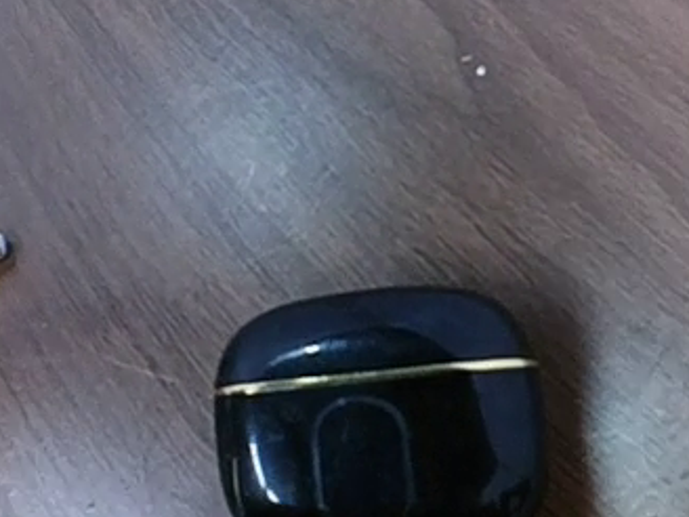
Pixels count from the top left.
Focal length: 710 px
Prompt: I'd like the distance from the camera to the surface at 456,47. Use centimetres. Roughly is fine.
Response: 14 cm

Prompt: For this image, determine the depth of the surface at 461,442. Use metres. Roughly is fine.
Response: 0.10 m

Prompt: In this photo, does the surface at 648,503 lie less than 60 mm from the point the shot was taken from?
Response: no

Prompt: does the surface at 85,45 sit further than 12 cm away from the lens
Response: yes

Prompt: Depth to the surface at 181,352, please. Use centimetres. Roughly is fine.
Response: 14 cm

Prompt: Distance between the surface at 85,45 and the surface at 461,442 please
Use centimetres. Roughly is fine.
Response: 13 cm

